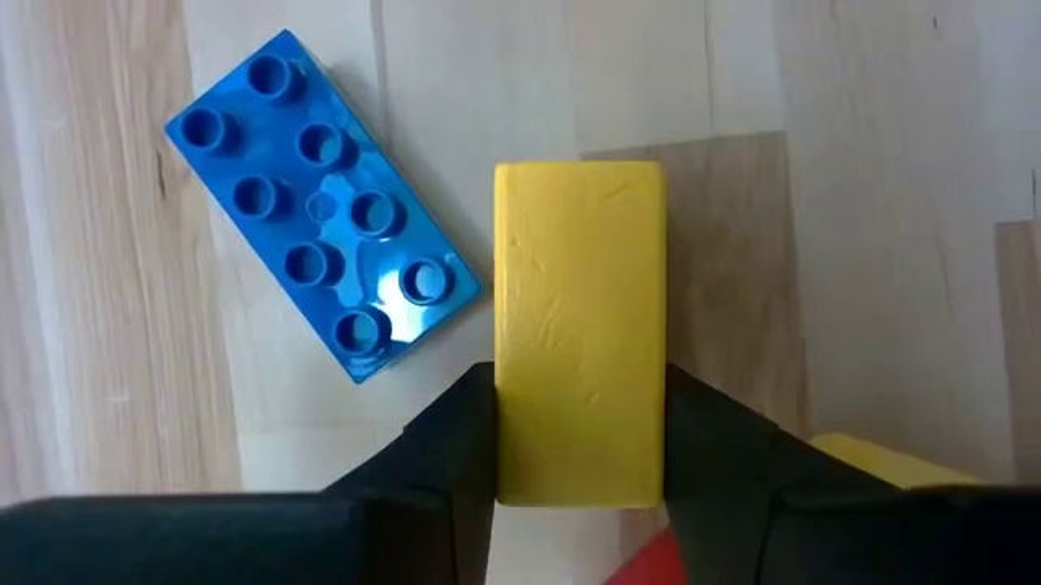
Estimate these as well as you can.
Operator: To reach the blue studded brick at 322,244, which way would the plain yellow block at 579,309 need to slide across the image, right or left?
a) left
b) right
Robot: a)
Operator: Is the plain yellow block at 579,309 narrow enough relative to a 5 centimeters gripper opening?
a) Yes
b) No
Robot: a)
